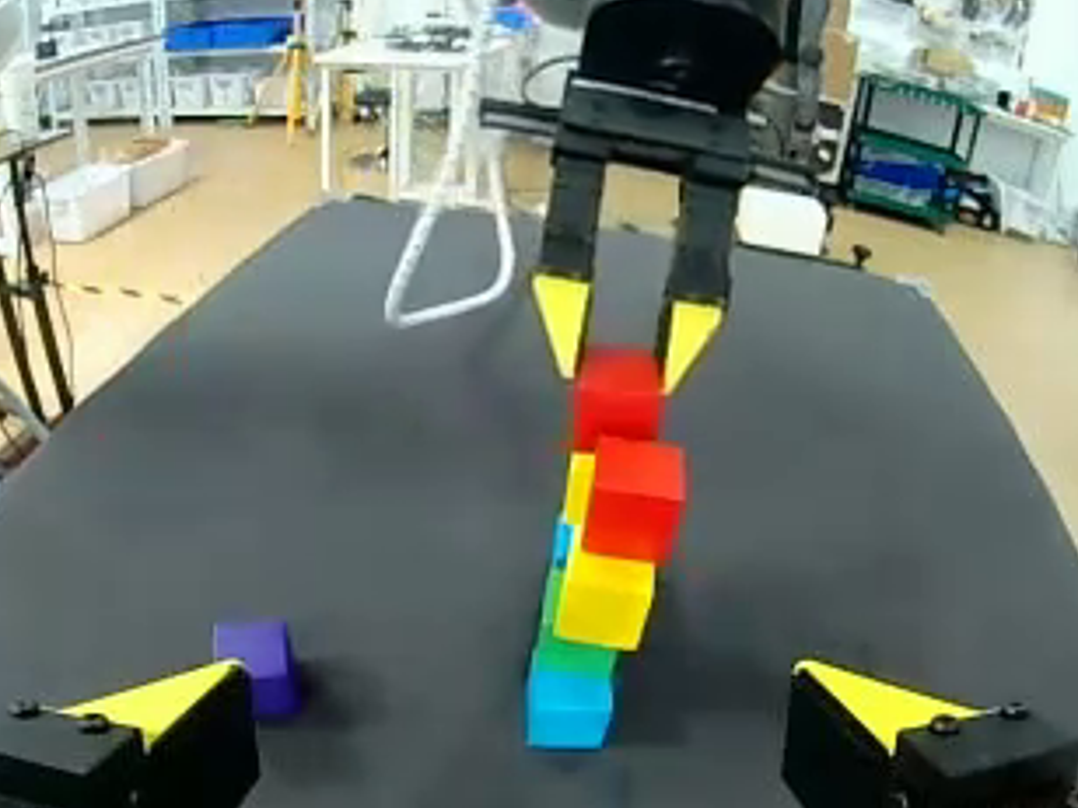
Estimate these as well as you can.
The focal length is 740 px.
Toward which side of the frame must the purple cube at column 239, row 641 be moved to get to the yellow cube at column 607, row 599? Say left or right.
right
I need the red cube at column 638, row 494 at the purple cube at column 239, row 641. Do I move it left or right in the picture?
left
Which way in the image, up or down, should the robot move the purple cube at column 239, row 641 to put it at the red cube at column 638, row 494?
up
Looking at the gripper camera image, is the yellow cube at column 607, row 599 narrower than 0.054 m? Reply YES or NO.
YES
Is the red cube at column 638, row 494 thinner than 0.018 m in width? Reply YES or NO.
NO
